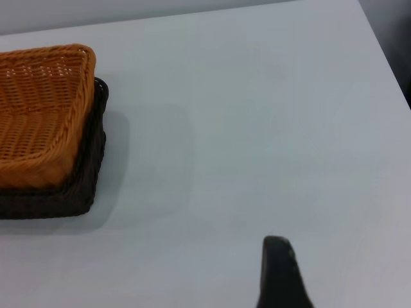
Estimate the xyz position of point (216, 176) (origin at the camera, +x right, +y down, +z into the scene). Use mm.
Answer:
(20, 26, 549)

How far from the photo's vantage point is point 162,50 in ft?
2.291

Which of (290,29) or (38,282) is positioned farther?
(290,29)

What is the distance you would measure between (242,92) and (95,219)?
300mm

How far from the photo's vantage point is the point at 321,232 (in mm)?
493

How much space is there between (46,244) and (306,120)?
404 mm

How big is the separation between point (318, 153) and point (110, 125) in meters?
0.317

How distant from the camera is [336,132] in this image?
57.4 centimetres

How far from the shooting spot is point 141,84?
0.656 metres

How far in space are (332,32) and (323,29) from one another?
1.8cm

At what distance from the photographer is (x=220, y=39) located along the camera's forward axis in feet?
2.303

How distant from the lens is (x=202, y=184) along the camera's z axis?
54.3 centimetres

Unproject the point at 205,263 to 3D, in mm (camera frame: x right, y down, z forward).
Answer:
(5, 131, 482)

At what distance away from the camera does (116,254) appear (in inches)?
19.58

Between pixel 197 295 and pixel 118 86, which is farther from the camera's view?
pixel 118 86

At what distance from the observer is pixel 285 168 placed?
0.547 m
